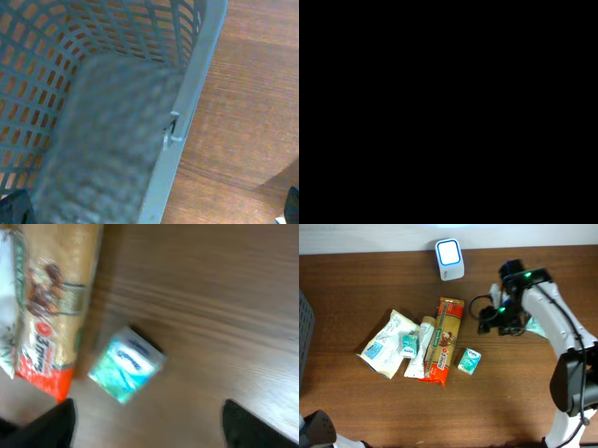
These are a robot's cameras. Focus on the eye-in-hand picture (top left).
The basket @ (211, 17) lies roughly 16.7 centimetres from the fingertips.
